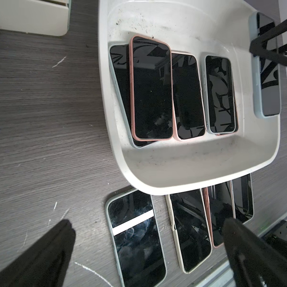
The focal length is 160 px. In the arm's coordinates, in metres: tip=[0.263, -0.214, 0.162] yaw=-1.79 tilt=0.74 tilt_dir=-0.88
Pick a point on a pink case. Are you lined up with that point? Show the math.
Pink case: at (150, 87)
Spot straight below the gripper: (93, 186)
Gap right in the image ≈ 0.077 m
Gap up in the image ≈ 0.139 m
Image right, in the arm's axes = (cos(yaw), sin(yaw)) = (cos(-1.79), sin(-1.79)) = (-0.217, -0.976)
Image up, in the arm's axes = (-sin(yaw), cos(yaw)) = (0.976, -0.217)
Move = gap right * image right + gap up * image up = 0.077 * (-0.217, -0.976) + 0.139 * (0.976, -0.217) = (0.119, -0.105) m
Target = tip + move = (0.263, -0.214) + (0.119, -0.105) = (0.382, -0.319) m
Distance to move = sqrt(0.119^2 + (-0.105)^2) = 0.159 m
Lined up (within 0.02 m)? 0.159 >= 0.02, so no
